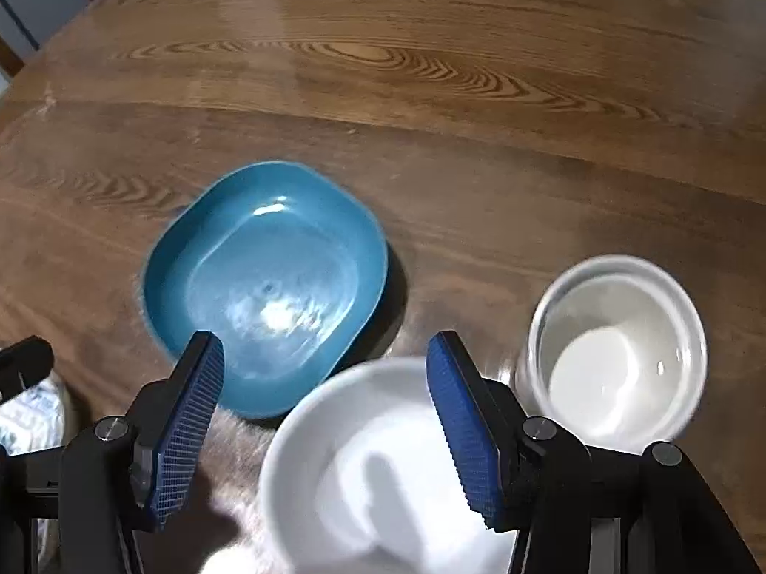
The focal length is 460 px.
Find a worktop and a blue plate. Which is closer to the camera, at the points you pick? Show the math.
Worktop: at (405, 72), depth ≈ 31.9 cm
Blue plate: at (269, 287), depth ≈ 24.9 cm
Comparison: 24.9 < 31.9
Closer: blue plate
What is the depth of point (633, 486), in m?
0.061
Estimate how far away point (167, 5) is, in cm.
44.2
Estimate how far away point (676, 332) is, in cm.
15.0
